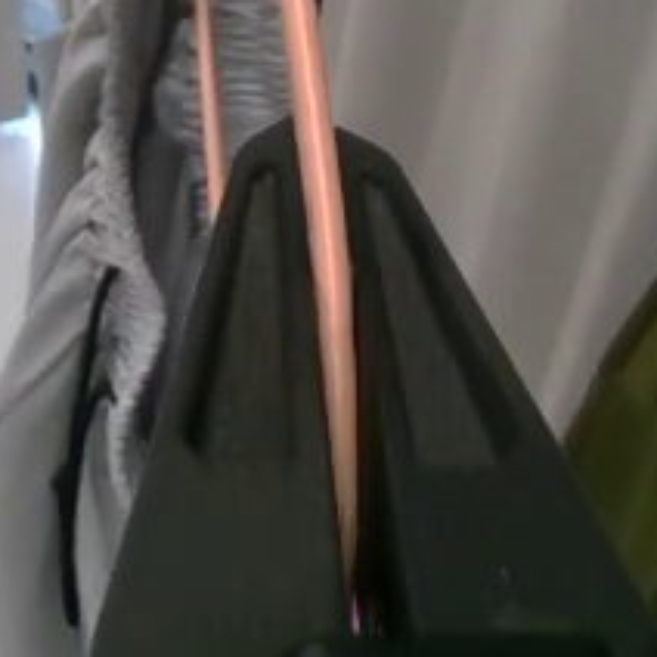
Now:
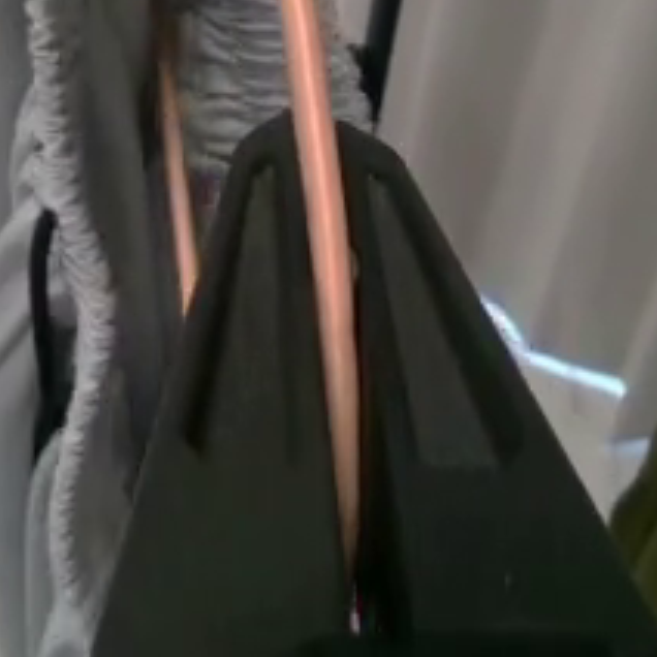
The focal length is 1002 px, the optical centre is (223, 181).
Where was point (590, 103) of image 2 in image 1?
[492, 163]
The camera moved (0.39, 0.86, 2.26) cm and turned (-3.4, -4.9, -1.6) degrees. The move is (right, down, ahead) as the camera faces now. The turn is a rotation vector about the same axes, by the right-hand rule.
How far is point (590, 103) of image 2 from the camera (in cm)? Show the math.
Same point in image 1: (492, 163)
Lens distortion: small
Corrected for the turn = (492, 163) rotated by (3.4, 4.9, 1.6) degrees = (588, 111)
Disparity in y = 111 - 103 = 8 px, too small to triangulate
Depth by eye ≈ 129.8 cm
